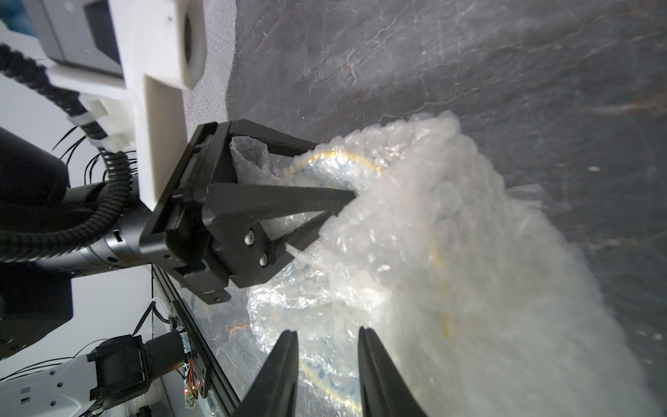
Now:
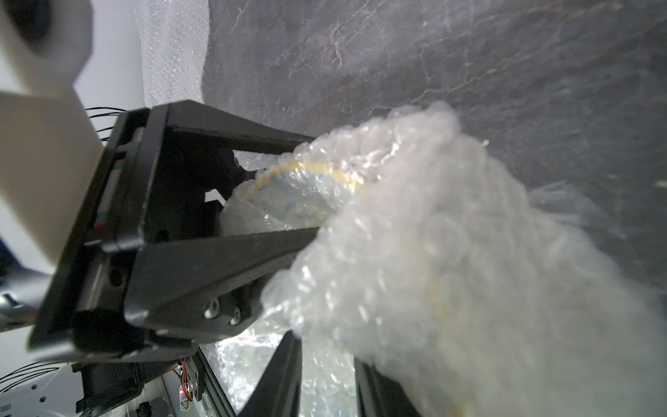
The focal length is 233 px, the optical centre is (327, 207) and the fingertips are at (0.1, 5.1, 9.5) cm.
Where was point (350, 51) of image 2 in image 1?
[363, 71]
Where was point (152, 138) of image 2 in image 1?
[218, 140]
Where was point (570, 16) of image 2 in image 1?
[527, 52]
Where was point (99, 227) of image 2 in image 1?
[181, 188]
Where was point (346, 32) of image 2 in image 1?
[360, 56]
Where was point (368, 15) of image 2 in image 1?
[378, 44]
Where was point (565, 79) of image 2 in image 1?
[526, 96]
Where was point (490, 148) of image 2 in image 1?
[477, 144]
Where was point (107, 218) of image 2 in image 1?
[186, 183]
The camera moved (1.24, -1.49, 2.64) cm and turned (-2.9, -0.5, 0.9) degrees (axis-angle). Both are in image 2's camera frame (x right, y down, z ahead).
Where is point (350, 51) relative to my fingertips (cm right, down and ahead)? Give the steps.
Same point in image 1: (363, 71)
Lens distortion: small
Corrected for the turn = (363, 71) rotated by (2.9, 0.5, -0.9) degrees = (364, 54)
Shift in x = 364 - 350 = 14 px
Pixels from centre = 364 - 327 = 37 px
Depth = (focal length · move right - pixels from centre · move ahead) / shift = (233 · 1.24 - 37 · 2.64) / 14 = (288.92 - 97.68) / 14 = 191.24 / 14 = 13.7 cm
Right of the camera ≈ 1.3 cm
Down from the camera ≈ -8.6 cm
Offset = (right, down, depth) - fingertips = (1.3, -8.6, 13.7) - (0.1, 5.1, 9.5) = (1.2, -13.7, 4.2) cm
Between the fingers? no
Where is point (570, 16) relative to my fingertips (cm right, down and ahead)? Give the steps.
Same point in image 1: (527, 52)
Lens distortion: small
Corrected for the turn = (527, 52) rotated by (2.9, 0.5, -0.9) degrees = (535, 30)
Shift in x = 535 - 570 = -35 px
Pixels from centre = 535 - 327 = 208 px
Depth = (focal length · move right - pixels from centre · move ahead) / shift = (233 · 1.24 - 208 · 2.64) / (-35) = (288.92 - 549.12) / (-35) = -260.2 / (-35) = 7.4 cm
Right of the camera ≈ 7.8 cm
Down from the camera ≈ -5.7 cm
Offset = (right, down, depth) - fingertips = (7.8, -5.7, 7.4) - (0.1, 5.1, 9.5) = (7.7, -10.8, -2.1) cm
Between the fingers? no
